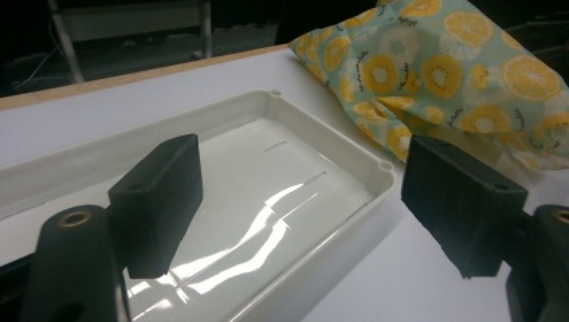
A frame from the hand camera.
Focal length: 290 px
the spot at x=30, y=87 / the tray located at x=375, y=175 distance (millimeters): 1846
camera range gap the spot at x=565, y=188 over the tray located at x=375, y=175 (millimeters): 69
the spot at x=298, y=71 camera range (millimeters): 517
